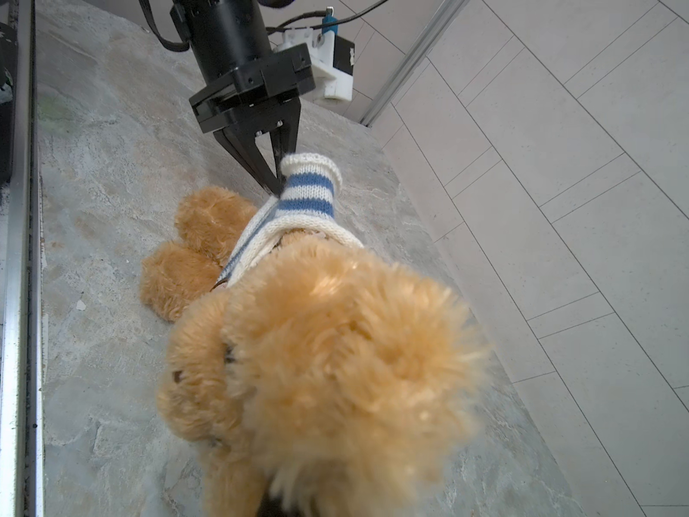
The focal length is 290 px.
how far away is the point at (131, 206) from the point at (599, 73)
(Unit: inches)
30.2 in
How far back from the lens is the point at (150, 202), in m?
0.301 m
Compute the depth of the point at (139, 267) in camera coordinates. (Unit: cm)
25.8 cm
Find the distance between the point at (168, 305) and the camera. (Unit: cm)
23.7 cm
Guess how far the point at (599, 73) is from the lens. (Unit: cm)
59.7 cm
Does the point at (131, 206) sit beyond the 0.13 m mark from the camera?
yes
